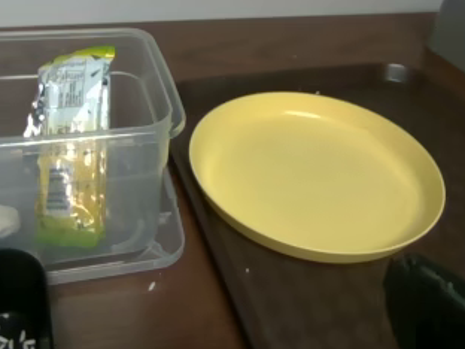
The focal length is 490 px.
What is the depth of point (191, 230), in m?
0.321
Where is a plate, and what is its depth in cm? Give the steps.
Position in the image: (321, 181)
Edge pixels: (191, 142), (441, 213)
Size in the image = √((441 − 191)² + (213 − 142)²) = 260 px
Real size ≈ 18.0 cm
Distance = focal length × real size / size in the image = 490 × 18.0 / 260 = 33.9 cm
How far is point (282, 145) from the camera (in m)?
0.399
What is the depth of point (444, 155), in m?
0.405
